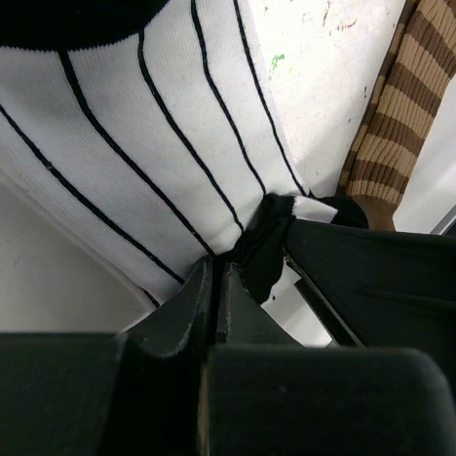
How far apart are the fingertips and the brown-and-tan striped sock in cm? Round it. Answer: Around 18 centimetres to the brown-and-tan striped sock.
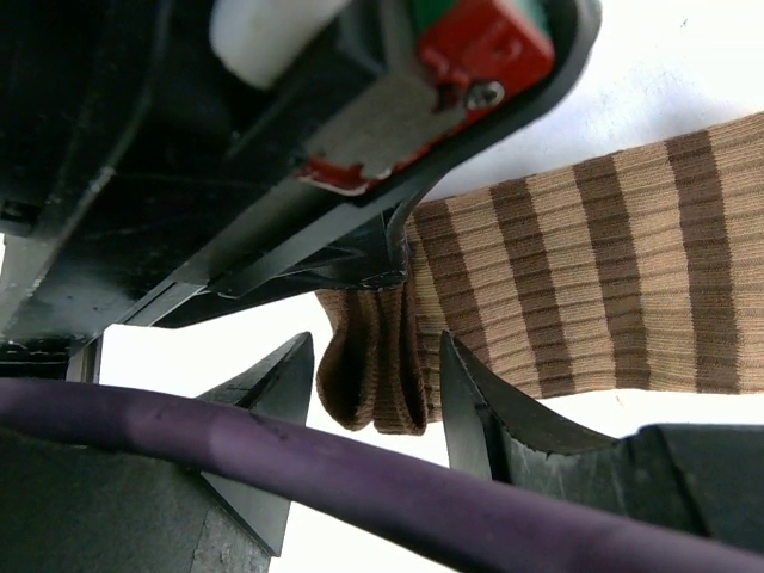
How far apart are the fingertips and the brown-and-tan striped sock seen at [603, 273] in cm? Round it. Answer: Around 8 centimetres to the brown-and-tan striped sock seen at [603, 273].
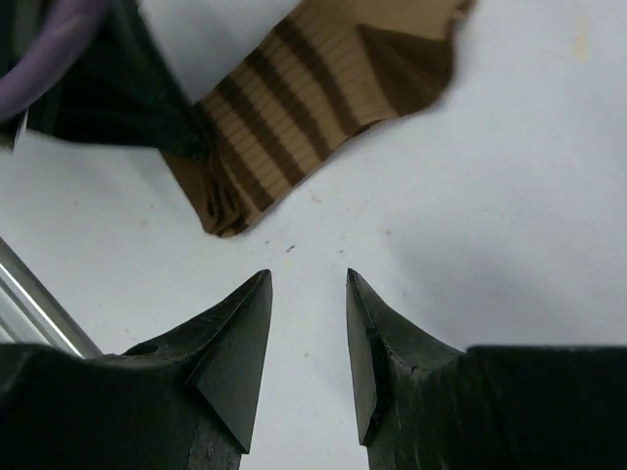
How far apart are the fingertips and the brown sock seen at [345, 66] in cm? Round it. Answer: Around 13 centimetres to the brown sock.
